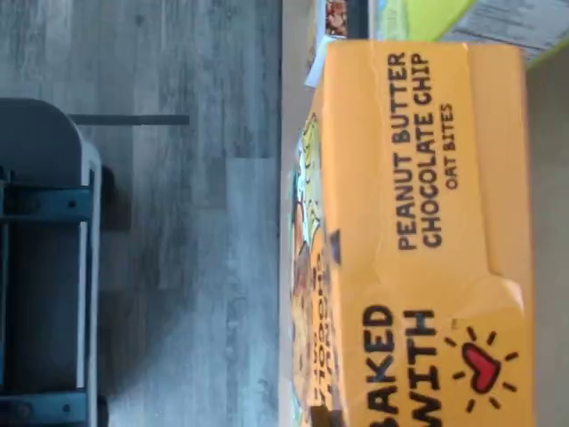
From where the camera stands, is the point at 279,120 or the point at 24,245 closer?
the point at 24,245

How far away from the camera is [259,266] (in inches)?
39.50

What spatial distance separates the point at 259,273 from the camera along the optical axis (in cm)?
100.1

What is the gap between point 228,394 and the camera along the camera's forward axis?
0.967 m

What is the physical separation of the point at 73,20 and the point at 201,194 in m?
0.415

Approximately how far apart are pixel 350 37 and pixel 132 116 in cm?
74.6

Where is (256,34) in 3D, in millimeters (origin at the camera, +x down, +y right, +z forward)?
(-371, -70, 1059)

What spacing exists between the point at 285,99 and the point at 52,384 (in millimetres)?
599

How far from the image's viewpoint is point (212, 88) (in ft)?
3.401

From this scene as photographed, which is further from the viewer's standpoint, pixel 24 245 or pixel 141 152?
pixel 141 152

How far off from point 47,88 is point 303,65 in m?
0.481

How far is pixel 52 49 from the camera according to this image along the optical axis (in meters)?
1.020

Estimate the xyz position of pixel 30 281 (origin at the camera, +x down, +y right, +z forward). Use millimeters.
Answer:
(70, -314, 649)

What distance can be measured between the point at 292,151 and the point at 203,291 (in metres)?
0.303

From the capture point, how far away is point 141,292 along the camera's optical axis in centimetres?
97.7

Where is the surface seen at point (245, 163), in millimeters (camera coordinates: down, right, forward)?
(-115, -89, 1025)

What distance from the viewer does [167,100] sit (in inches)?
40.38

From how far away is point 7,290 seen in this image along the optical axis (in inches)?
24.75

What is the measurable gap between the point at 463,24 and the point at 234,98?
86.9cm

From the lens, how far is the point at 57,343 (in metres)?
0.645

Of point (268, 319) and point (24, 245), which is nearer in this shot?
point (24, 245)
